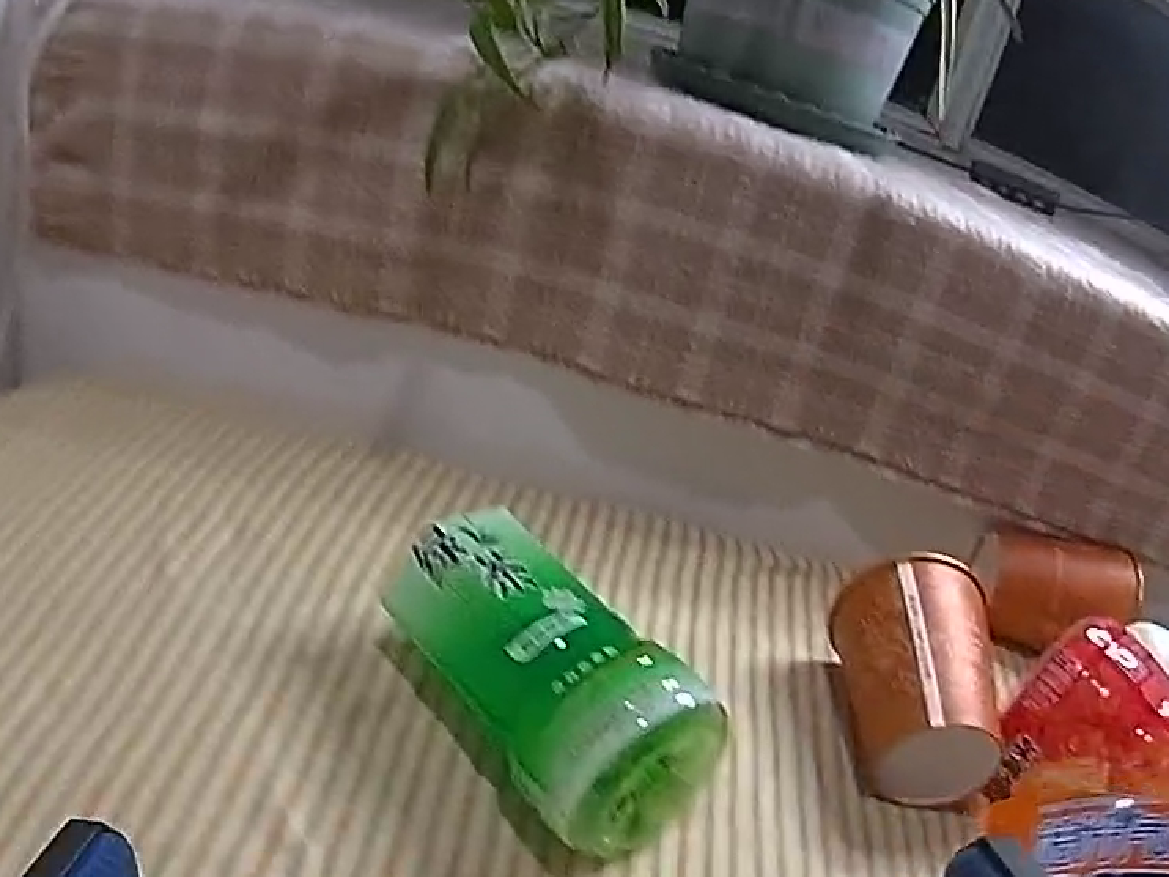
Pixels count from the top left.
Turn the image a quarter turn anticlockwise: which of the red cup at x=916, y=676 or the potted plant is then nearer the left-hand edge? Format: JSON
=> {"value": "the potted plant"}
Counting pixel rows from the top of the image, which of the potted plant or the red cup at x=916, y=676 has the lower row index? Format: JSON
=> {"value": "the potted plant"}
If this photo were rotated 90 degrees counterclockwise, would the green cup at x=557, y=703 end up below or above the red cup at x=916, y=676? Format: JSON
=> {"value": "below"}
